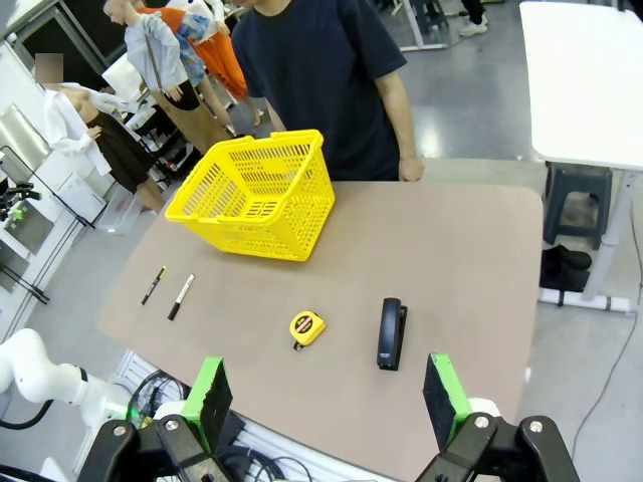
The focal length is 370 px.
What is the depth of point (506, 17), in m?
2.916
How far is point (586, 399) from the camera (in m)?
1.067
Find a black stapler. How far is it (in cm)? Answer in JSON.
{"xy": [394, 313], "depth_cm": 58.7}
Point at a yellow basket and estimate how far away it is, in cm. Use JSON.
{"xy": [257, 198], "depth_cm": 100.2}
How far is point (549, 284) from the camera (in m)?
1.358
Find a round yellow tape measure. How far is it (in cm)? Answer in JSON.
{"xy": [306, 325], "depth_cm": 67.9}
